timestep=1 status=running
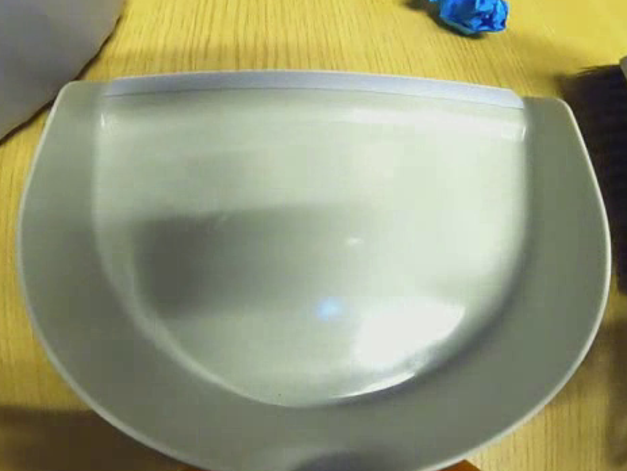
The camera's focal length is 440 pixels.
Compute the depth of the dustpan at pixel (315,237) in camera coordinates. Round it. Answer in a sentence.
In this image, the depth of the dustpan at pixel (315,237) is roughly 16 centimeters.
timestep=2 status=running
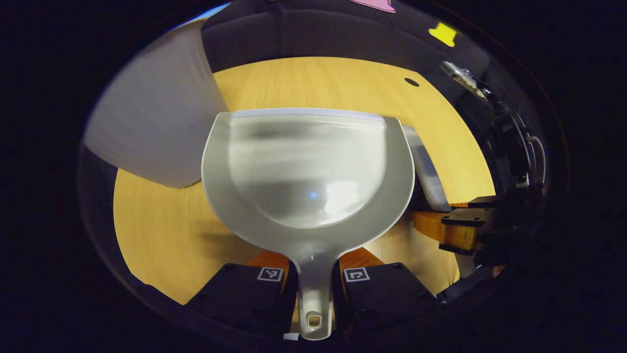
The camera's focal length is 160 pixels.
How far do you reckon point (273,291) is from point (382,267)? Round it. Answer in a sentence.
Measured point to point, point (273,291) and point (382,267) are 6 centimeters apart.
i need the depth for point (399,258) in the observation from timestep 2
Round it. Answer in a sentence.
In camera coordinates, point (399,258) in the observation from timestep 2 has a depth of 15 centimeters.
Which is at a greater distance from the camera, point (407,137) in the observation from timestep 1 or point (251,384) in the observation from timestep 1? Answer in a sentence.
Of point (407,137) in the observation from timestep 1 and point (251,384) in the observation from timestep 1, the more distant from the viewpoint is point (407,137) in the observation from timestep 1.
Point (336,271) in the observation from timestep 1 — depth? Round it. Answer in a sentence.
Looking through the camera, point (336,271) in the observation from timestep 1 is about 16 centimeters away.
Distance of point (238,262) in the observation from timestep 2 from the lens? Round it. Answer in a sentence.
Looking through the camera, point (238,262) in the observation from timestep 2 is about 14 centimeters away.
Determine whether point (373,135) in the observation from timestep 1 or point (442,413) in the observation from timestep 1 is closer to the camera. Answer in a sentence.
From the camera's viewpoint, the closer of point (373,135) in the observation from timestep 1 and point (442,413) in the observation from timestep 1 is point (442,413) in the observation from timestep 1.
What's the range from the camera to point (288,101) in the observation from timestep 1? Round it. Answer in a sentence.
The camera is separated from point (288,101) in the observation from timestep 1 by 16 centimeters.
